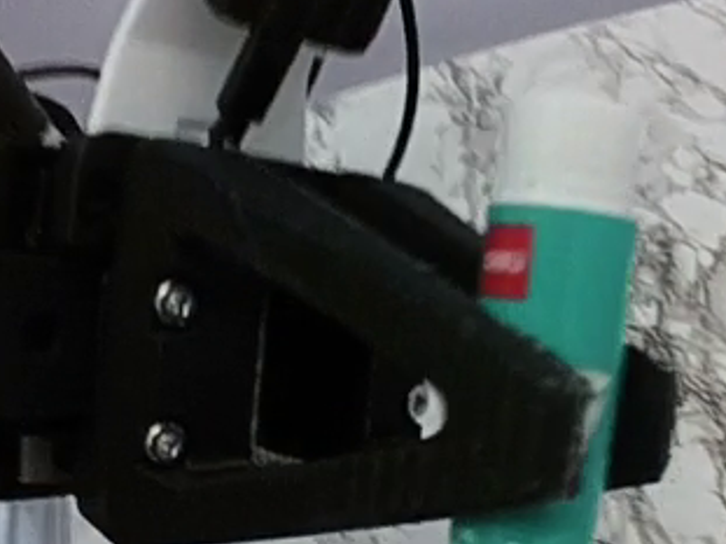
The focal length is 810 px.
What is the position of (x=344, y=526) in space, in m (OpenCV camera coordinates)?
(-0.003, 0.032, 0.100)

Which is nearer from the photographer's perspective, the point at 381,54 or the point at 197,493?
the point at 197,493

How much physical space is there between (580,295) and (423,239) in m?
0.048

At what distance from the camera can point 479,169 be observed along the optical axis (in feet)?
1.966

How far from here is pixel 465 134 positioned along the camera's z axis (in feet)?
2.075

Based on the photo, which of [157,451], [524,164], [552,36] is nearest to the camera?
[524,164]

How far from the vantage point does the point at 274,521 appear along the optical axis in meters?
0.106

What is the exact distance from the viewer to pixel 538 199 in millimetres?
94

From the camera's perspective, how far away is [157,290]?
0.119 metres

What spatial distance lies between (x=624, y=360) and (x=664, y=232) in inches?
17.58

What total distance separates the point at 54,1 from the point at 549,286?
2.255ft

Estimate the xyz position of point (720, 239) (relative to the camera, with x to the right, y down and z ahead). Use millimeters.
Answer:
(235, -24, 496)

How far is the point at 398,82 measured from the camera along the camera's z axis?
70.5 centimetres

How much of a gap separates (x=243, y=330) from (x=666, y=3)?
0.776 meters

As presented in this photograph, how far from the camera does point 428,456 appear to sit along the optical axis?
0.304 ft

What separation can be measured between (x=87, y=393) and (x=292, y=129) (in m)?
0.074

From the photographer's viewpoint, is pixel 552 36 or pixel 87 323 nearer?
pixel 87 323

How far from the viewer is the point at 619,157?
0.308ft

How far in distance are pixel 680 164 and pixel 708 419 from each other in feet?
0.704

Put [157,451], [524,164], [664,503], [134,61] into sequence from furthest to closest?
1. [664,503]
2. [134,61]
3. [157,451]
4. [524,164]

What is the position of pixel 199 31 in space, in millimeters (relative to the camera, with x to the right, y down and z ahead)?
(-33, -48, 156)

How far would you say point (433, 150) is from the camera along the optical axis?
0.628m

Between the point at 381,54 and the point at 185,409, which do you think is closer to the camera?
the point at 185,409
